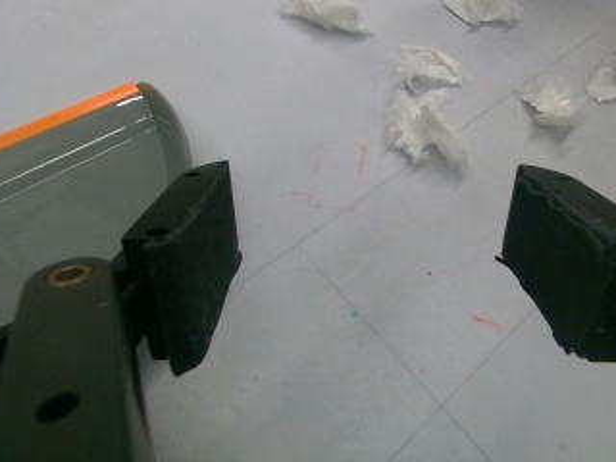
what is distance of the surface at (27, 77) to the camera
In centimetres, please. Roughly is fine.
25 centimetres

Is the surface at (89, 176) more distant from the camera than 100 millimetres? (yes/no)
yes

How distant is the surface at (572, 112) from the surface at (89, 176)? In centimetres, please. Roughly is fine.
26 centimetres

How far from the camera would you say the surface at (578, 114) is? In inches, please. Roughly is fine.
9 inches

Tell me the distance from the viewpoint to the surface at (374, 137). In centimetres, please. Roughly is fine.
23 centimetres

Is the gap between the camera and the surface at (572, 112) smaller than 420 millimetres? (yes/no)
yes

